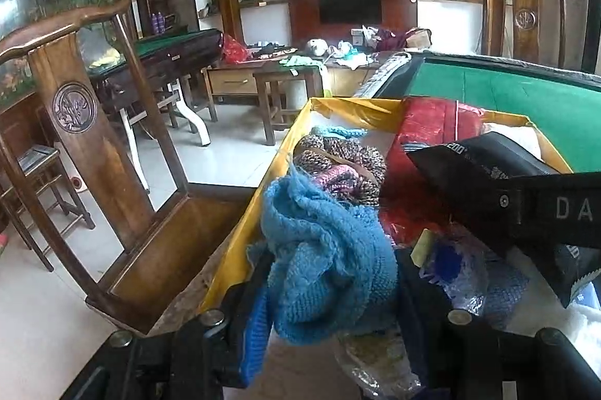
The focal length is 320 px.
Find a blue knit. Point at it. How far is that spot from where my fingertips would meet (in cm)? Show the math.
Where the fingertips would meet: pixel (332, 258), depth: about 13.1 cm
Blue knit: pixel (332, 278), depth: about 9.0 cm
Ahead = object depth - fingertip depth = 9.0 - 13.1 = -4.1 cm
Right of the fingertips: about 0.0 cm
Down from the fingertips: about -0.5 cm
Total distance = sqrt(ahead^2 + right^2 + down^2) = sqrt((-4.1)^2 + 0.0^2 + (-0.5)^2) = 4.1 cm
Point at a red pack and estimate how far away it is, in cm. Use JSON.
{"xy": [422, 121], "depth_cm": 24.3}
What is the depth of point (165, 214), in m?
0.679
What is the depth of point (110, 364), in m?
0.052
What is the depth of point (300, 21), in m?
2.481
